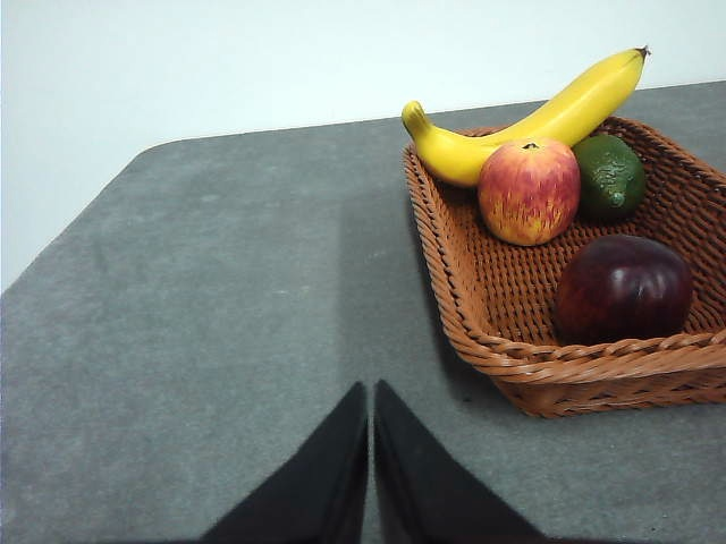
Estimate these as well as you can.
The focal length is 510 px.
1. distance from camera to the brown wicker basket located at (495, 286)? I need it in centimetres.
33.6 centimetres
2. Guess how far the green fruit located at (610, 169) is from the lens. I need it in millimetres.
359 millimetres
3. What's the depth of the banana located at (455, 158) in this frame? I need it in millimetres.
387 millimetres
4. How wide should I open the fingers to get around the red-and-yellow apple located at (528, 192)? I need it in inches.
2.6 inches
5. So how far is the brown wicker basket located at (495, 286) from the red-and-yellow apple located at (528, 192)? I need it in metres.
0.065 metres
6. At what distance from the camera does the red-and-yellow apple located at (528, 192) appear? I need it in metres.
0.338 metres
